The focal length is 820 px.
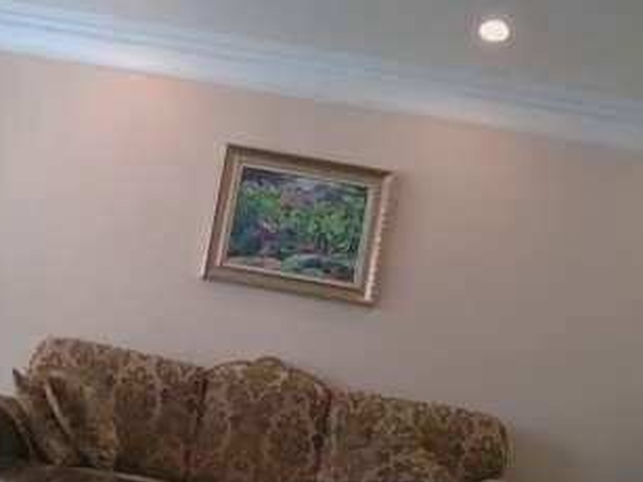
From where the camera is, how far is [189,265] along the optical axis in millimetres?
3782

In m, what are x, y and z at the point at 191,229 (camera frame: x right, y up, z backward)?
(-0.608, 0.050, -3.821)

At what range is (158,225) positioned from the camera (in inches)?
150.07

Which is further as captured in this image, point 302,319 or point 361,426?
point 302,319

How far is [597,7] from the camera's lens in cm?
342.1

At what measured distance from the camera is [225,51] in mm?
4019

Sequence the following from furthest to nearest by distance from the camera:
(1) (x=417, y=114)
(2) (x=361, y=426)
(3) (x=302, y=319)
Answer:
(1) (x=417, y=114), (3) (x=302, y=319), (2) (x=361, y=426)

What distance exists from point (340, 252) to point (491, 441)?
3.557 ft

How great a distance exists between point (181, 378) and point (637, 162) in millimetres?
2379

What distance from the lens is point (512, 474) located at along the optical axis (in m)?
3.670

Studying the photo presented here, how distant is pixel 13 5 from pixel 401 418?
8.713 feet

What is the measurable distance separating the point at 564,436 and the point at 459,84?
171.0cm

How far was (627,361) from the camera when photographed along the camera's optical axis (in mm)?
3846

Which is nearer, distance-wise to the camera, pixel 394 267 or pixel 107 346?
pixel 107 346

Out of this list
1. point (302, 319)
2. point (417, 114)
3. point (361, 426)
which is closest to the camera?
point (361, 426)

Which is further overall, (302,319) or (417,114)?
(417,114)

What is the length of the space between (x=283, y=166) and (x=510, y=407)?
4.975 ft

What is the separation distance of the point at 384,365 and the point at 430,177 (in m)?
0.919

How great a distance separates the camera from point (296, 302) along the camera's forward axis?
378.6 centimetres

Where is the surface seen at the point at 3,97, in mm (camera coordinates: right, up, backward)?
(-1520, 685, -3885)

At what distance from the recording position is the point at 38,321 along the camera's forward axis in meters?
3.655

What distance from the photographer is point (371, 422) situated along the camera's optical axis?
3.378m

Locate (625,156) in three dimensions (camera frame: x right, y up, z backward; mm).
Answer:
(1421, 386, -4100)
